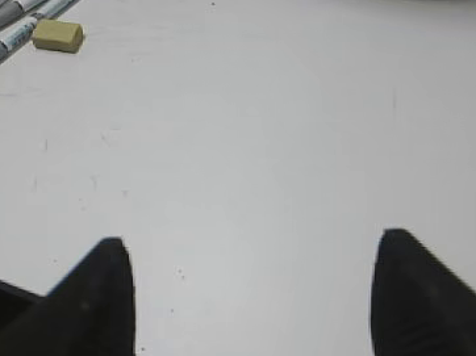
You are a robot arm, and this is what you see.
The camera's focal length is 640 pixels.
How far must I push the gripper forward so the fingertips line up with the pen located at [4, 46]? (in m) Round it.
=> 0.38 meters
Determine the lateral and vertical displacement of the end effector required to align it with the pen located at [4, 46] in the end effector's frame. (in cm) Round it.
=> Left: 18 centimeters / down: 6 centimeters
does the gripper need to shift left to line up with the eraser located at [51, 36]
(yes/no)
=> Yes
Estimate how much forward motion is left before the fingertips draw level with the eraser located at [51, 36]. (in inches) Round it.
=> 15 inches
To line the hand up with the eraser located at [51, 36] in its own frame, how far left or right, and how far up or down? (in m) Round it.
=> Left: 0.15 meters / down: 0.05 meters
